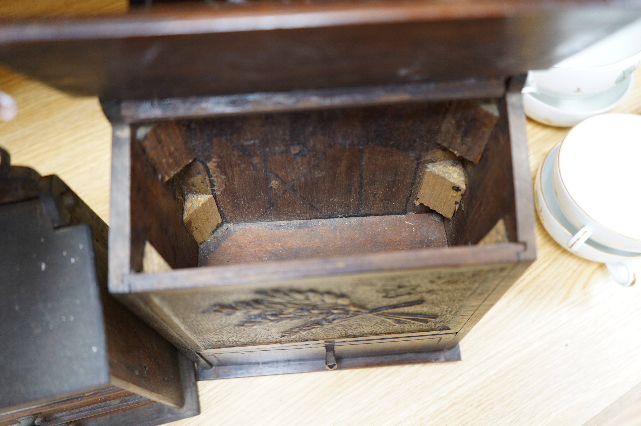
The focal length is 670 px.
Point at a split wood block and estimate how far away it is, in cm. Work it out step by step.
Pixel: (198, 201)
Edges: (190, 163), (206, 239)
Size in the image = √((206 - 190)² + (239 - 163)²) = 78 px
Physical size ≈ 5.5 cm
Depth = focal length × physical size / size in the image = 670 × 5.5 / 78 = 47.2 cm
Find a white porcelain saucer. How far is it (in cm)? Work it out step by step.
Pixel: (568, 229)
Edges: (535, 182), (627, 284)
Size in the image = √((627 - 535)² + (284 - 182)²) = 137 px
Physical size ≈ 10.4 cm
Depth = focal length × physical size / size in the image = 670 × 10.4 / 137 = 50.9 cm
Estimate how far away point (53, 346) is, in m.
0.37
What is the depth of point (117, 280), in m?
0.35
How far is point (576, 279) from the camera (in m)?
0.55
